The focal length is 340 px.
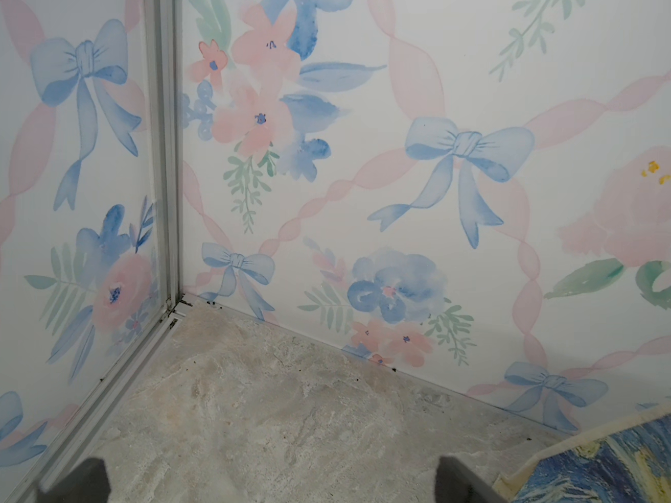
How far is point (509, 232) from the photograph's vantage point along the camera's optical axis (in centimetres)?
52.6

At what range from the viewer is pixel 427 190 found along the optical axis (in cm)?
51.0

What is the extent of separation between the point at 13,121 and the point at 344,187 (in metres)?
0.389

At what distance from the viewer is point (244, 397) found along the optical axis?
50.6cm

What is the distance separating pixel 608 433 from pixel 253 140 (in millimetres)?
528

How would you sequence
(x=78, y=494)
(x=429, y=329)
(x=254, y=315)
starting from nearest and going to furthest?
(x=78, y=494), (x=429, y=329), (x=254, y=315)

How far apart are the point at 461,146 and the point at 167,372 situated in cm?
51.7

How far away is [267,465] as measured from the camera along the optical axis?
441 millimetres

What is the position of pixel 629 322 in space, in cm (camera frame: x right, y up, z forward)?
(40.7, -9.9, 56.8)

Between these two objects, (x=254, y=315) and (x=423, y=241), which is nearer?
(x=423, y=241)

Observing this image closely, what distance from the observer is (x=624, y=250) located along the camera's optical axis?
521 mm

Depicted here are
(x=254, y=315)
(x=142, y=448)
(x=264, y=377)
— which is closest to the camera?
(x=142, y=448)

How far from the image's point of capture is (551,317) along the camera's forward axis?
22.88 inches

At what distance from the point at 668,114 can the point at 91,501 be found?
0.581m

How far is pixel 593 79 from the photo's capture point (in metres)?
0.436

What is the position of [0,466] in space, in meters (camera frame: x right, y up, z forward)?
(-0.392, -0.237, 0.323)

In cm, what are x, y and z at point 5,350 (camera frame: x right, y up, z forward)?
(-34.5, -9.6, 29.6)

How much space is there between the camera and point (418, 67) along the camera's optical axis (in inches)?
17.42

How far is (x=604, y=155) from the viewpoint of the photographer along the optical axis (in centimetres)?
47.0

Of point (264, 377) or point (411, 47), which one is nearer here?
point (411, 47)

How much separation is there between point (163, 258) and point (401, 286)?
1.386ft

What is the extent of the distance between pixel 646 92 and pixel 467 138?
16.4 centimetres

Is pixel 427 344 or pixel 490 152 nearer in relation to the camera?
pixel 490 152
